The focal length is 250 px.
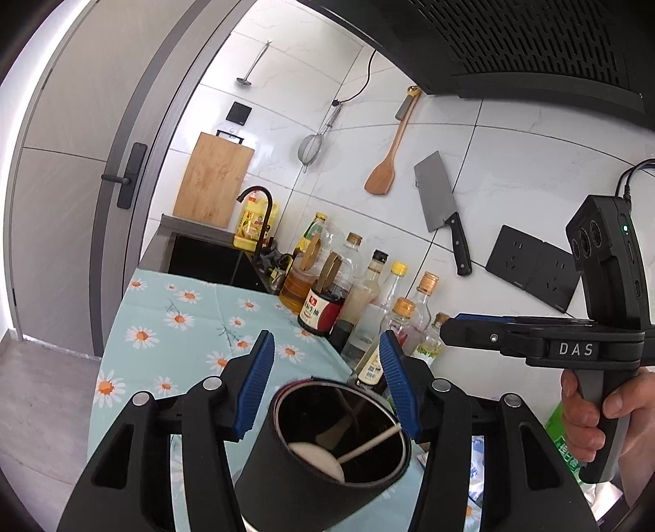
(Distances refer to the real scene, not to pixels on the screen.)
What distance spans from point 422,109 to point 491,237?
17.18 inches

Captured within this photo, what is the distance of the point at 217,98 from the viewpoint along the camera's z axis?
2.570 feet

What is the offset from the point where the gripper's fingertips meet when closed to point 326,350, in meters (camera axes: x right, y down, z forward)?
(-0.007, 0.140, 0.428)

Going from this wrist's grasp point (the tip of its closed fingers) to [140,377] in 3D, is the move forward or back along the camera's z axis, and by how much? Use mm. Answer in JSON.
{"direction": "forward", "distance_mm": 124}

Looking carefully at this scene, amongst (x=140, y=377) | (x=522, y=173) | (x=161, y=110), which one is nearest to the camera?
(x=140, y=377)

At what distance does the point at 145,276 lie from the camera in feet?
1.618

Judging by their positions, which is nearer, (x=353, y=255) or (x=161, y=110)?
(x=353, y=255)

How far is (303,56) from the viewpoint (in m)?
0.843

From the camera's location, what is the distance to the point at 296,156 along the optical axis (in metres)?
1.066

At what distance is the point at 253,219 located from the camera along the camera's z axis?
1.026 metres

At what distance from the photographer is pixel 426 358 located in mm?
402

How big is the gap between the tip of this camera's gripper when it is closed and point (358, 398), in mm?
99

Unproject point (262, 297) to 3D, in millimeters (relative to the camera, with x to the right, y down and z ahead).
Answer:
(-186, 67, 688)

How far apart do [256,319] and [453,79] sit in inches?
29.34

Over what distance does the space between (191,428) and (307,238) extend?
0.731 meters

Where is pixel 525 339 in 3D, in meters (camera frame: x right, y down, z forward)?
(0.107, 0.036, 0.104)

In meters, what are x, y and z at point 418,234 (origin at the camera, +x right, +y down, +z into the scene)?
(0.197, -0.086, 0.530)

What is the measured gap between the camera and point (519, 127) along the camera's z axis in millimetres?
342

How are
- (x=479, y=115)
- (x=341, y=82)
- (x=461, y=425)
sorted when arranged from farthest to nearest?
(x=341, y=82), (x=479, y=115), (x=461, y=425)

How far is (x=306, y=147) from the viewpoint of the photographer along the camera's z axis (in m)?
0.951

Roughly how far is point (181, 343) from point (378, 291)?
15.80 inches

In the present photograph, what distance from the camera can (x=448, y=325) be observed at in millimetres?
155

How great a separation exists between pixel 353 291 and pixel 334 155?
589mm

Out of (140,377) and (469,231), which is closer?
(140,377)

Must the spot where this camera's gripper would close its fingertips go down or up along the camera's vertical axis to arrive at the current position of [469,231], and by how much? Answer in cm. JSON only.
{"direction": "up", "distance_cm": 11.7}

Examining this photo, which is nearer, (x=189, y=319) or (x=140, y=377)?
(x=140, y=377)

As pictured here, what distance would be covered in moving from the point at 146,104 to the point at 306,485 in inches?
48.05
